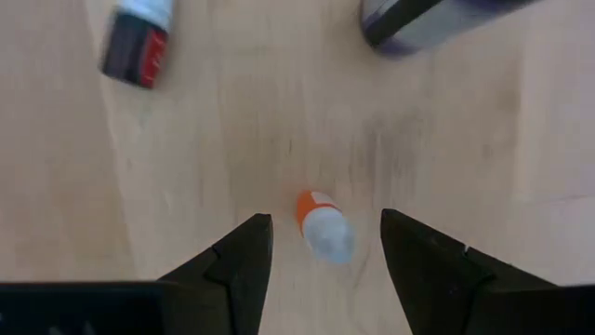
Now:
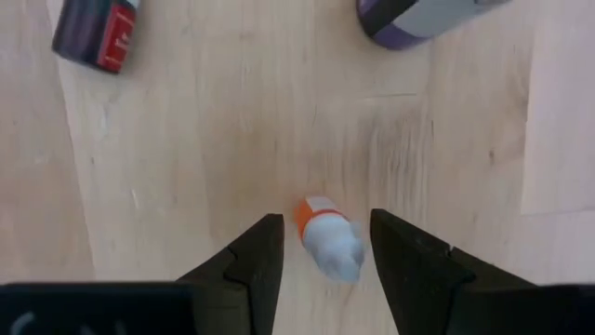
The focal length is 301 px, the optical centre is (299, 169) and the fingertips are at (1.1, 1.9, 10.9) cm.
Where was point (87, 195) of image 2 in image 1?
[126, 195]
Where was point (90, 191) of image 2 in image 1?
[128, 190]
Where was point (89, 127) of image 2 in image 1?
[126, 134]
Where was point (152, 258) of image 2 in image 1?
[178, 248]
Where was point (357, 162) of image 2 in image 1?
[363, 160]
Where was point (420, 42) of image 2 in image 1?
[420, 52]
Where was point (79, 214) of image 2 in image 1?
[119, 211]
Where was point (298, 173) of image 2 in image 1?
[310, 171]
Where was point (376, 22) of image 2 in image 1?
[380, 34]
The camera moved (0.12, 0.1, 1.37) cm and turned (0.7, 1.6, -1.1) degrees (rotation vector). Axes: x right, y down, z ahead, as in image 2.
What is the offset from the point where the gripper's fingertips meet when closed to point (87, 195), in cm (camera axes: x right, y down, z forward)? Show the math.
In image 1: (126, 195)
Lens distortion: small
Without the rotation = (126, 195) rotated by (-0.7, -1.6, 1.1) degrees = (114, 196)
Parallax in x = 114 - 87 = 27 px
Pixels from centre = 114 - 299 = -185 px
Depth = (focal length * move right - pixels from centre * move ahead) / parallax = (301 * 0.12 - (-185) * 1.37) / 27 = (36.12 - (-253.45)) / 27 = 289.57 / 27 = 10.7 cm
Right of the camera = (x - centre x) * depth / focal length = (87 - 299) * 10.7 / 301 = -7.5 cm
Down from the camera = (y - centre y) * depth / focal length = (195 - 169) * 10.7 / 301 = 0.9 cm
From the fingertips = (right, down, depth) - fingertips = (-7.5, 0.9, 10.7) - (1.1, 1.9, 10.9) = (-8.6, -1.0, -0.2) cm
Between the fingers? no
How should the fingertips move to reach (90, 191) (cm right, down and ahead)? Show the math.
In image 1: (128, 190)
Lens distortion: small
Without the rotation = (128, 190) rotated by (-0.7, -1.6, 1.1) degrees = (116, 191)
Parallax in x = 116 - 90 = 26 px
Pixels from centre = 116 - 299 = -183 px
Depth = (focal length * move right - pixels from centre * move ahead) / parallax = (301 * 0.12 - (-183) * 1.37) / 26 = (36.12 - (-250.71)) / 26 = 286.83 / 26 = 11.0 cm
Right of the camera ~ -7.8 cm
Down from the camera ~ 0.8 cm
From the fingertips = (right, down, depth) - fingertips = (-7.8, 0.8, 11.0) - (1.1, 1.9, 10.9) = (-8.9, -1.1, 0.1) cm
Between the fingers? no
